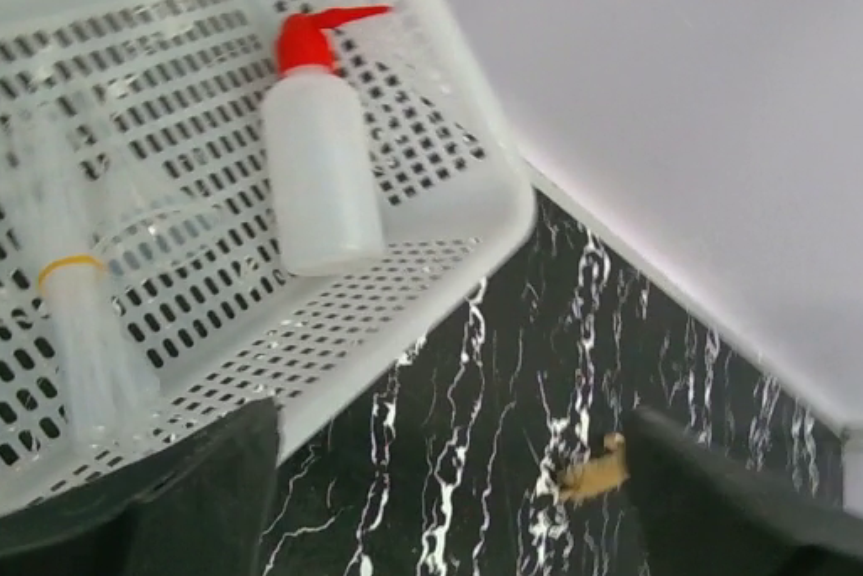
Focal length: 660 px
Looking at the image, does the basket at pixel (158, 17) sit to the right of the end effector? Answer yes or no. No.
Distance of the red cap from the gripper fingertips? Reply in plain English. I estimate 301 mm.
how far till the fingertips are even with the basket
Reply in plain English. About 287 mm along the axis.
